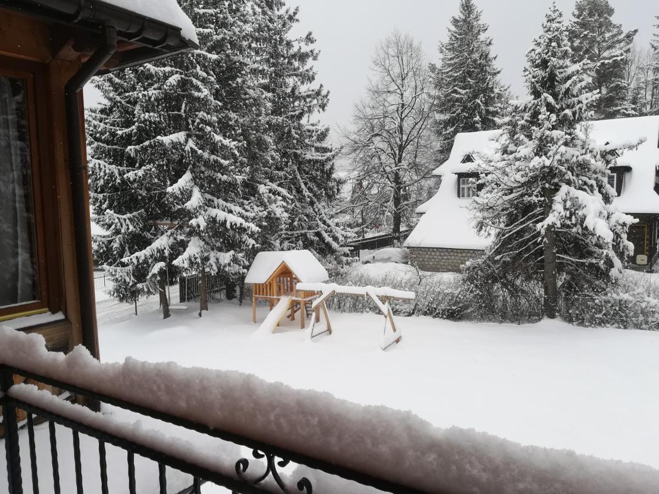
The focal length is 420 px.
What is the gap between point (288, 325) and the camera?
11109 millimetres

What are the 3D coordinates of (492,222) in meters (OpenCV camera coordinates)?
(4.41, -0.66, 11.37)

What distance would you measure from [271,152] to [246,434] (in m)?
13.6

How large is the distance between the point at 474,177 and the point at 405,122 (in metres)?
6.73

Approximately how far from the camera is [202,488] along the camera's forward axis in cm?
413

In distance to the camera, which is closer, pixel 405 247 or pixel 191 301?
pixel 191 301

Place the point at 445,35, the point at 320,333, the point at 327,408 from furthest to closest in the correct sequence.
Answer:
the point at 445,35 → the point at 320,333 → the point at 327,408

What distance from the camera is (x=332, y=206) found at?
16484 mm

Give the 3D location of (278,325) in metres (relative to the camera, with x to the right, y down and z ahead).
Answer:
(-1.34, 2.06, 11.12)

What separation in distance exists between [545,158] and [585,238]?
7.52 ft

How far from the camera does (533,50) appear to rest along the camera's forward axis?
10.4 m

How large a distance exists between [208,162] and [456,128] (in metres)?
16.9

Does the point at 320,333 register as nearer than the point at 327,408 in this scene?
No

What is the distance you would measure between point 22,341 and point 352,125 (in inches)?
882

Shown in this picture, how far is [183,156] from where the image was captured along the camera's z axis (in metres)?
11.0

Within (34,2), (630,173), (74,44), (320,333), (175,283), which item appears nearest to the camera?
(34,2)

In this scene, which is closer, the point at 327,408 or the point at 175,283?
the point at 327,408

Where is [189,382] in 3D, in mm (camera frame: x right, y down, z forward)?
(-368, 358, 1111)

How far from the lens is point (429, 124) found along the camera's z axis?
968 inches

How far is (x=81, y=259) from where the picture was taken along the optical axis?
143 inches

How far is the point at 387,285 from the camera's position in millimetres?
13227

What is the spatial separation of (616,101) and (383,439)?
29040 millimetres

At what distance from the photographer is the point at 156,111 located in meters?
10.7
